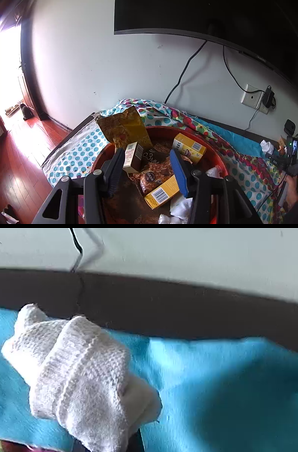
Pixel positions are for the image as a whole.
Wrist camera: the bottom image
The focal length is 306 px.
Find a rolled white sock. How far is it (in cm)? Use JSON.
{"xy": [80, 377], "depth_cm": 9.3}
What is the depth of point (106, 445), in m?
0.094
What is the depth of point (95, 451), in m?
0.097
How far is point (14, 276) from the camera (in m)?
0.285
